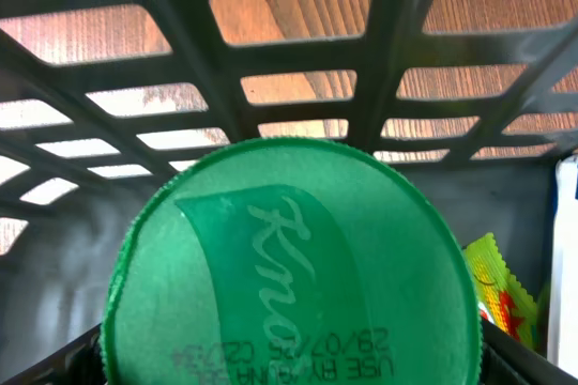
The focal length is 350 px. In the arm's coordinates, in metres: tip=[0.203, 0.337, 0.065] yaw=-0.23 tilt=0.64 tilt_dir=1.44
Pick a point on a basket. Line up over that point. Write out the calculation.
Basket: at (487, 193)
Spot straight below the gripper: (294, 315)
Offset right in the image ≈ 0.074 m
Offset up in the image ≈ 0.042 m
Image right, in the arm's axes = (cos(yaw), sin(yaw)) = (cos(-0.23), sin(-0.23)) = (0.974, -0.228)
Image up, in the arm's axes = (-sin(yaw), cos(yaw)) = (0.228, 0.974)
Move = offset right * image right + offset up * image up = 0.074 * (0.974, -0.228) + 0.042 * (0.228, 0.974) = (0.082, 0.024) m
Goal = tip + move = (0.203, 0.337) + (0.082, 0.024) = (0.285, 0.361) m
Length of the move = sqrt(0.082^2 + 0.024^2) = 0.085 m
Lined up already (within 0.02 m)? 0.085 >= 0.02, so no
